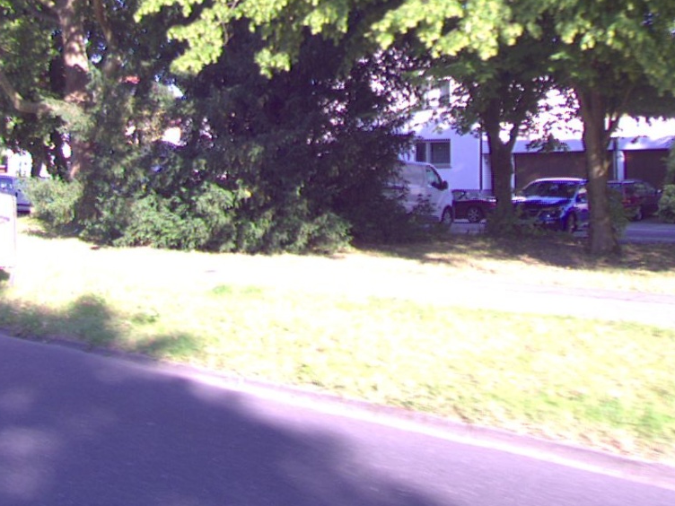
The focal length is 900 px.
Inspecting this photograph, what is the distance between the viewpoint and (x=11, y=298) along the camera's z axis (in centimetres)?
1052

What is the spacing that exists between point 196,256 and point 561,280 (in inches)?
280

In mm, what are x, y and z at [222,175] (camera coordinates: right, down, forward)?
(-2211, -1446, 16929)

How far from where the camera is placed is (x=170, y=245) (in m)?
18.2

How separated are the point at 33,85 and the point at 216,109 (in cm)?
1025

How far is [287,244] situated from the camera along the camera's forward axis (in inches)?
687

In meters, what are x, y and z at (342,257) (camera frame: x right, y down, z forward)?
(0.07, 0.06, 16.83)

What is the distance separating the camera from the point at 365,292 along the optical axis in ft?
37.4

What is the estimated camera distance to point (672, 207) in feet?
101

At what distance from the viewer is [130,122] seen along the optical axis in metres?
19.8

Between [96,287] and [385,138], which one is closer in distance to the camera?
[96,287]

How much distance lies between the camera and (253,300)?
9.87 m

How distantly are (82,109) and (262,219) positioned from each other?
7.30 metres

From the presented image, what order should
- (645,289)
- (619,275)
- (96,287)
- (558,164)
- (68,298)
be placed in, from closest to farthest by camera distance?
(68,298) → (96,287) → (645,289) → (619,275) → (558,164)

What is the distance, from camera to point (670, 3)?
14.1m

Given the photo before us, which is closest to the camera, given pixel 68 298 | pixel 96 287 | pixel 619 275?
pixel 68 298

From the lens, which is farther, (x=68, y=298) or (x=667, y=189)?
(x=667, y=189)

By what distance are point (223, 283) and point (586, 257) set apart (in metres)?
7.34

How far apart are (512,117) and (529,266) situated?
680cm

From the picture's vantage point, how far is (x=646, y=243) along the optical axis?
19.8m

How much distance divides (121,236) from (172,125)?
3.00 meters

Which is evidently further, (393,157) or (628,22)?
(393,157)

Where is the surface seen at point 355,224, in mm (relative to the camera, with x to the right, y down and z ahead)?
(374, -589, 18631)
